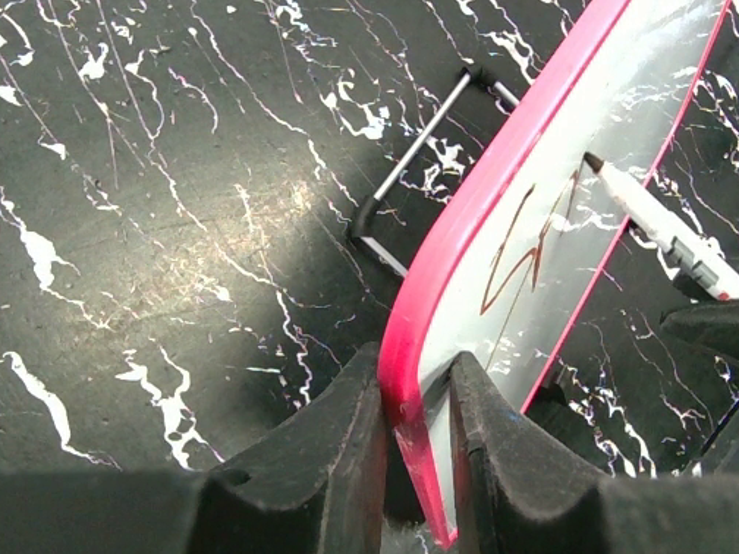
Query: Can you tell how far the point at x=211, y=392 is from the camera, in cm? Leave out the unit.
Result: 32.7
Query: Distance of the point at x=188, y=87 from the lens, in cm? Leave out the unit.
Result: 34.9
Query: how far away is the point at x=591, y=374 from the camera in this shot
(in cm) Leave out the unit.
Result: 41.3
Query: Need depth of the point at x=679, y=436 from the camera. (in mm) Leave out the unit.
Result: 432
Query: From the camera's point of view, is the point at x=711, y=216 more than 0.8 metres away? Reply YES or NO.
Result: NO.
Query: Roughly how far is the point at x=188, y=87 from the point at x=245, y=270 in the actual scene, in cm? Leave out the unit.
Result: 10.3
